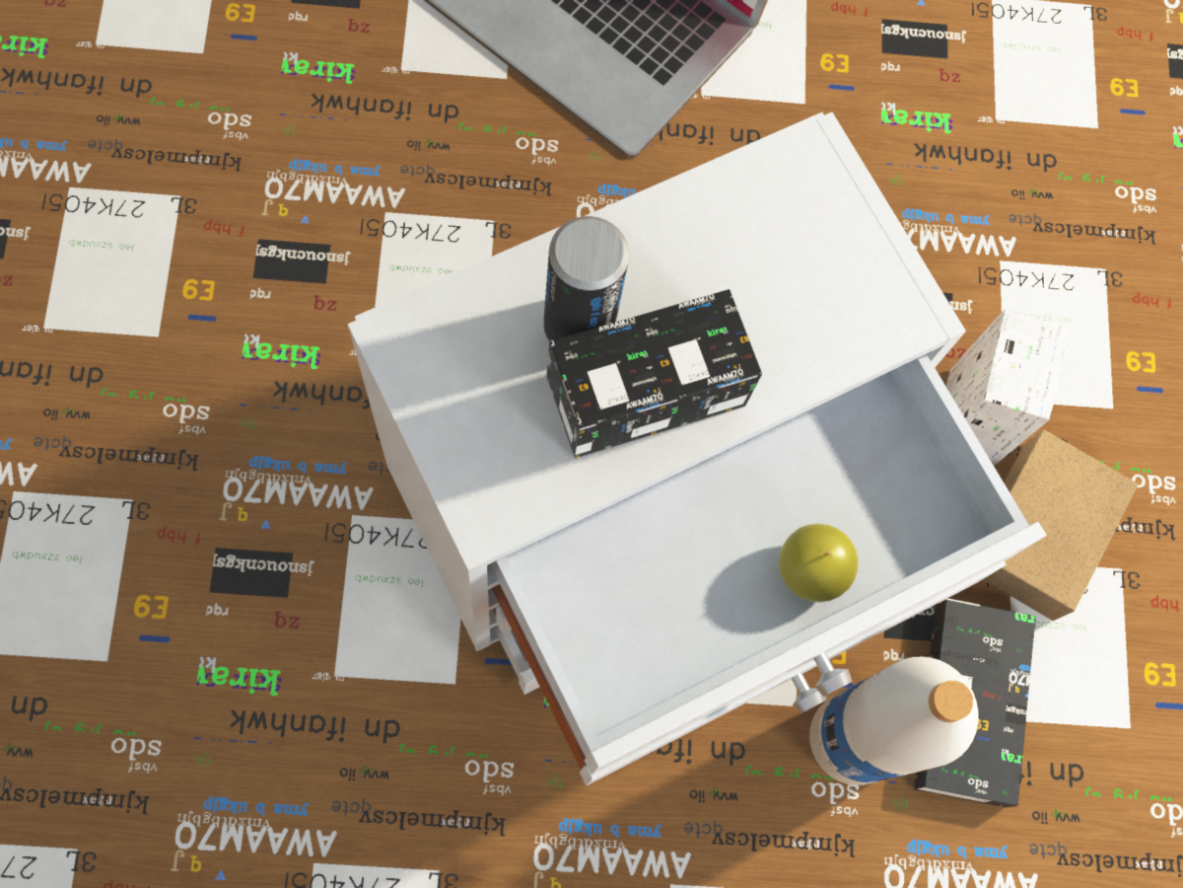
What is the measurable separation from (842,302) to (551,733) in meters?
0.52

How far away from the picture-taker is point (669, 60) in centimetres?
154.6

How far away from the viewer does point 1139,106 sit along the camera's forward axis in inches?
62.22

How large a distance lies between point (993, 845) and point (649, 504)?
0.52m

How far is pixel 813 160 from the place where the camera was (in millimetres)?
1106

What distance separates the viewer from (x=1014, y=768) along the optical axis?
1.32m

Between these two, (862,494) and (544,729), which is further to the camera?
(544,729)

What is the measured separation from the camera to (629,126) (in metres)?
1.52

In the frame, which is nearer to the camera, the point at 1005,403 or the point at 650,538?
the point at 650,538

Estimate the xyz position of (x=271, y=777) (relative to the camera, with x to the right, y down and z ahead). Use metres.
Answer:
(-0.297, 0.310, 1.313)

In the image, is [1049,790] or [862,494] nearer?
[862,494]

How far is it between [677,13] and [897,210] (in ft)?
1.07

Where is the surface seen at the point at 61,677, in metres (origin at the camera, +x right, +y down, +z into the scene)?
(-0.498, 0.219, 1.328)

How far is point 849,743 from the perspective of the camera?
1.21 metres

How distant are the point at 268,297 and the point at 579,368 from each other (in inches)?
23.24

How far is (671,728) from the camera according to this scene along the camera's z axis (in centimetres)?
98.8

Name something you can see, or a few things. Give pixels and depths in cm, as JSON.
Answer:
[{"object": "bottle", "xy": [895, 722], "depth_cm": 110.8}, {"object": "can", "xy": [584, 276], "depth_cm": 92.0}]

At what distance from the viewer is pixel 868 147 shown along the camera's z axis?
1.54m
